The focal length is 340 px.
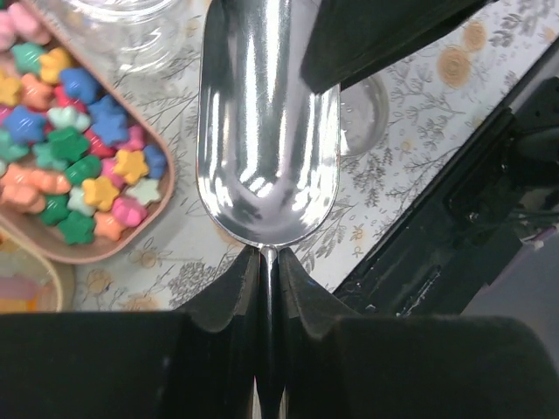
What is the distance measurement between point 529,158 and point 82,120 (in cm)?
39.0

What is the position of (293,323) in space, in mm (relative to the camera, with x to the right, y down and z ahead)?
(4, 22, 69)

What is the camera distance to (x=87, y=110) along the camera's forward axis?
0.758 ft

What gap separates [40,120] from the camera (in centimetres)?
20.9

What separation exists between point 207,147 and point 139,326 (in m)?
0.110

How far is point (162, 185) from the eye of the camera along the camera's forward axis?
0.247 metres

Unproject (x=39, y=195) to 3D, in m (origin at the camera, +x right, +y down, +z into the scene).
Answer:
(-0.148, -0.011, 0.216)

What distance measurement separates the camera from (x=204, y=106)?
130 mm

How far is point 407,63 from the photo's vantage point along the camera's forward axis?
0.319 m

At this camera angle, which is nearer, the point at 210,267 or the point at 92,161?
the point at 92,161

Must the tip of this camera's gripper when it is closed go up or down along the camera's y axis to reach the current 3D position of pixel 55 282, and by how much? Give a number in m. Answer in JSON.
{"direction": "down", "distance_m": 0.024}

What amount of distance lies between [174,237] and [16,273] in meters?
0.103

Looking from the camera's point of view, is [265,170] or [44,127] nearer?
[265,170]

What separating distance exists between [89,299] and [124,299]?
2.4 centimetres

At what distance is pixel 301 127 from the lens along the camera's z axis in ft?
0.452

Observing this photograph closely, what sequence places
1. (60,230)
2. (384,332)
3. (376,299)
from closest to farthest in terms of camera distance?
(384,332) → (60,230) → (376,299)

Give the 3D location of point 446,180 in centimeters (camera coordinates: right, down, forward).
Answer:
(17.6, -3.3, 34.3)

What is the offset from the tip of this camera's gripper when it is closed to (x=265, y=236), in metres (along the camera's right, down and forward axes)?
(-0.001, -0.009, -0.015)

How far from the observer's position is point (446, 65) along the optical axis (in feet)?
1.094

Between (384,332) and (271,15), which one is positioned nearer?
(384,332)

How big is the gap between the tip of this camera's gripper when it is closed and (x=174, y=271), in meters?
0.145

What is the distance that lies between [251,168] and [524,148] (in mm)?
328

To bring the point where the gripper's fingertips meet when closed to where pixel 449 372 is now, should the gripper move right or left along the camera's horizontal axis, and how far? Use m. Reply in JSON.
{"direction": "right", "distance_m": 0.017}

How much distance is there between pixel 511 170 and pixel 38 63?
1.383 ft

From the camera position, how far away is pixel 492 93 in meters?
0.353

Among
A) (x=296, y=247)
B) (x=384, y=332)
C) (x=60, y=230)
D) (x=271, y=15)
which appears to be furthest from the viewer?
(x=296, y=247)

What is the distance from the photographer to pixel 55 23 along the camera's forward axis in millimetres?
229
